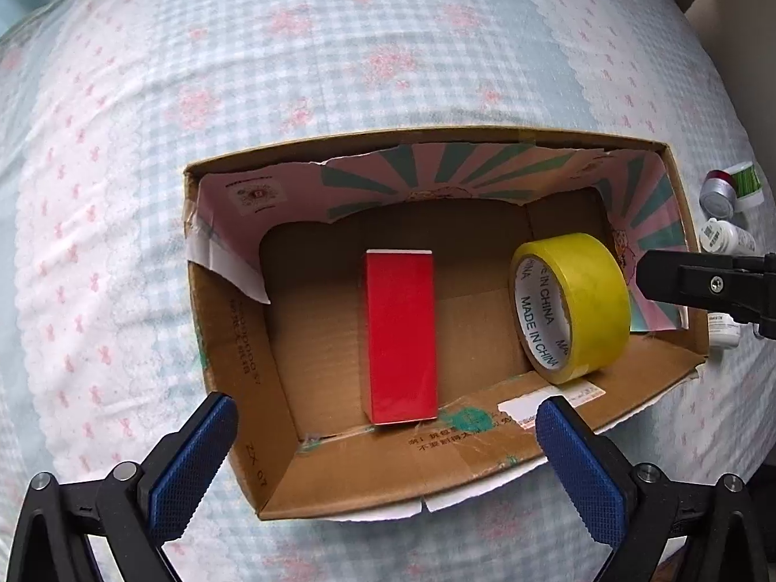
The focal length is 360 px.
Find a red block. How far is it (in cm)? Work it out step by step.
Pixel: (396, 327)
Endpoints: (394, 250), (400, 422)
Size in the image = √((400 − 394)² + (422 − 250)²) = 172 px
Real size ≈ 10.4 cm
Distance from the camera = focal length × real size / size in the image = 360 × 10.4 / 172 = 21.8 cm
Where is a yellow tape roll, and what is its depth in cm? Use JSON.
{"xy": [568, 290], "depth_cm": 17.8}
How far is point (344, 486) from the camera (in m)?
0.158
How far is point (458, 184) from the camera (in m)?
0.224
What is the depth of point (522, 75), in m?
0.275
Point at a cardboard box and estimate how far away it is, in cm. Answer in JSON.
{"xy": [309, 454], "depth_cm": 20.4}
